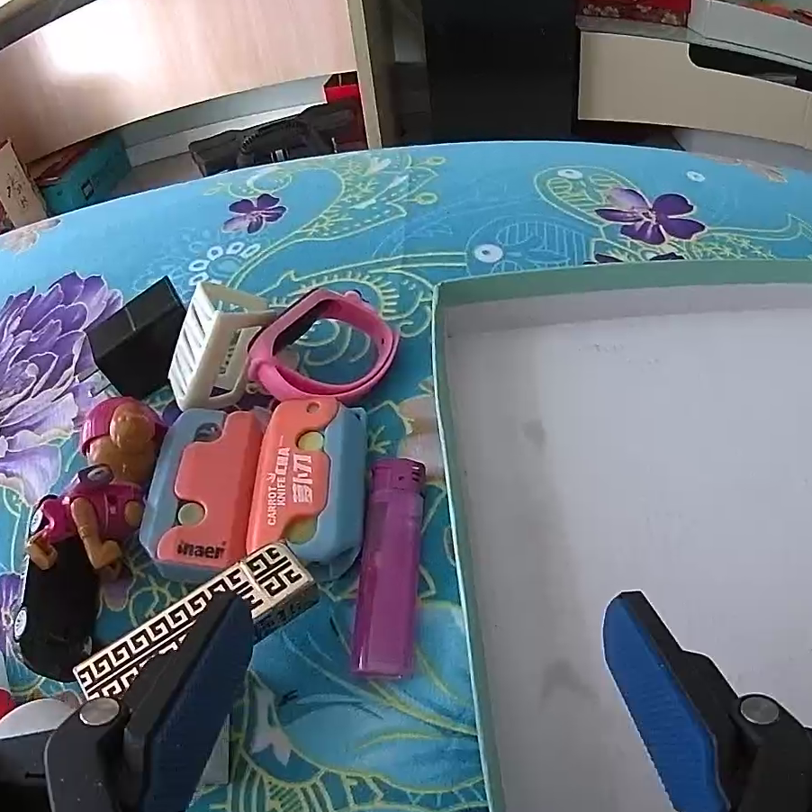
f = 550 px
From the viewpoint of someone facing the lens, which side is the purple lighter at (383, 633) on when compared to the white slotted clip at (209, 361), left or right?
left
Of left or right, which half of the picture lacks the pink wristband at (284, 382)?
right
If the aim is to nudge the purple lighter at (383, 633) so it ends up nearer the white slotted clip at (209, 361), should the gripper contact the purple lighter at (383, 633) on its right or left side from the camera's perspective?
right
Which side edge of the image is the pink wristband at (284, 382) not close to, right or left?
right
